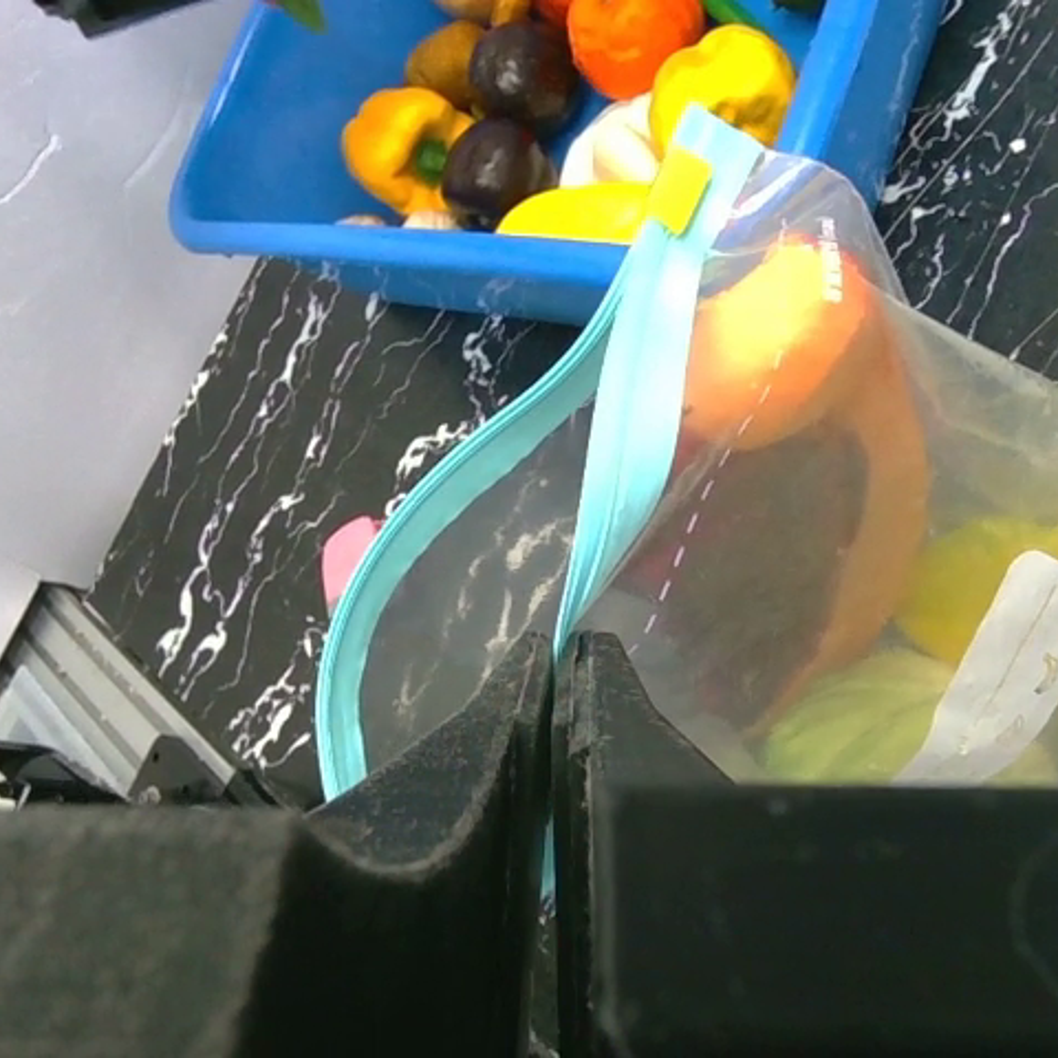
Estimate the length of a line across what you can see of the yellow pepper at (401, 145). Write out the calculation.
Physical span ~ 6.6 cm
Edge pixels: (384, 201), (419, 88)
Span in pixels = sqrt((419 - 384)**2 + (201 - 88)**2) = 118 px
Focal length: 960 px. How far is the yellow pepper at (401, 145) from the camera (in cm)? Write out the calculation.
Distance = focal length * physical span / span in pixels = 960 * 6.6 / 118 = 53.7 cm
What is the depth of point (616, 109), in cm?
51.7
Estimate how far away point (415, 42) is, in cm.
61.0
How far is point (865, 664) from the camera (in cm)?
20.7
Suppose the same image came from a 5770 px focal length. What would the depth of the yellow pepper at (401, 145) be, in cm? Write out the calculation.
Distance = focal length * physical span / span in pixels = 5770 * 6.6 / 118 = 322.7 cm
